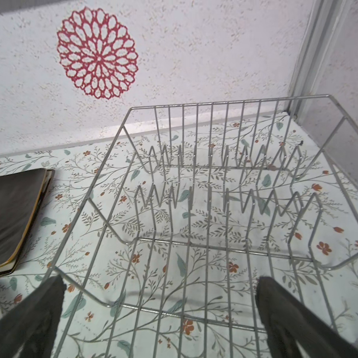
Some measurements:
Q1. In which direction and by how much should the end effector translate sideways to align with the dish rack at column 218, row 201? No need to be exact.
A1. Right by 102 millimetres

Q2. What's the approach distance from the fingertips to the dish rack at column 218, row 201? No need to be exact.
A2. 228 millimetres

